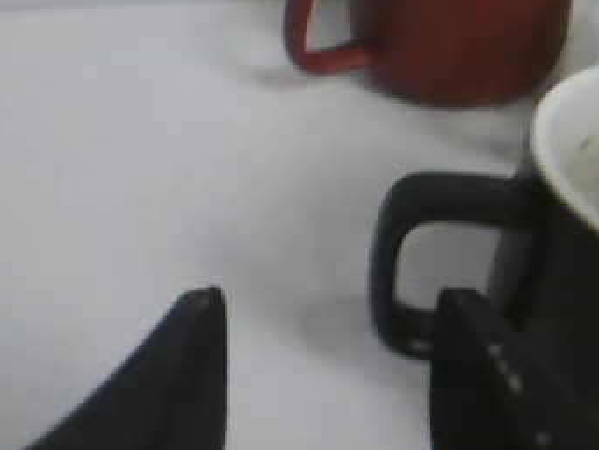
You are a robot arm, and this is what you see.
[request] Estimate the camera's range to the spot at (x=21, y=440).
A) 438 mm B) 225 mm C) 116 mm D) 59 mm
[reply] B
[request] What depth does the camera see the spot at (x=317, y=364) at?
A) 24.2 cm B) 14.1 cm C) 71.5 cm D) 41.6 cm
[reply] A
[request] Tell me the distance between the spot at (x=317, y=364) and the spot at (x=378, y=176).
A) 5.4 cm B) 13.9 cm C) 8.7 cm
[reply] C
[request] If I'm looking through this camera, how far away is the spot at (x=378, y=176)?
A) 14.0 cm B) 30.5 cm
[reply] B
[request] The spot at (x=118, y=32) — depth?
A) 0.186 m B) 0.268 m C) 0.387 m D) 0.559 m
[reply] C
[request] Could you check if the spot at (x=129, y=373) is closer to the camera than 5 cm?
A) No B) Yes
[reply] A
